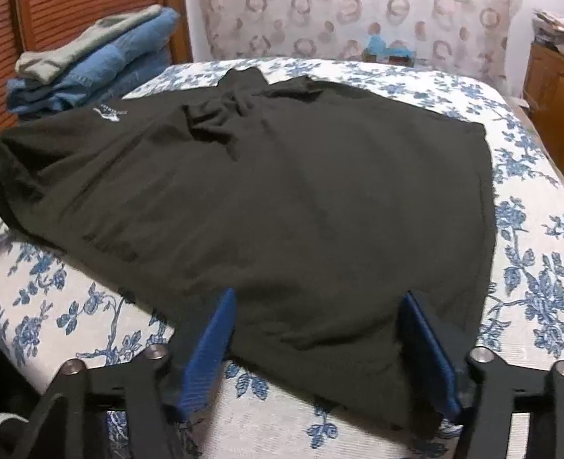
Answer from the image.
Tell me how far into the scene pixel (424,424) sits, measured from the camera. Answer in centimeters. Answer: 8.9 centimeters
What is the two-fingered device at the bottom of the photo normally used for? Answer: It is a gripper, used for grasping and moving objects.
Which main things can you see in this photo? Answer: I can see a dark garment, a blue-and-white floral cover, a pile of folded clothes, a patterned fabric backdrop, some brown wooden furniture and two gripper fingers.
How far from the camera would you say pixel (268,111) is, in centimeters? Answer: 26.6 centimeters
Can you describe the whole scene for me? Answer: A dark garment is spread out over a white surface covered in a blue floral pattern, with the two blue-tipped fingers of a gripper reaching in from the bottom. A stack of folded clothes sits at the upper left in front of some brown wood. A pale patterned fabric hangs in the background.
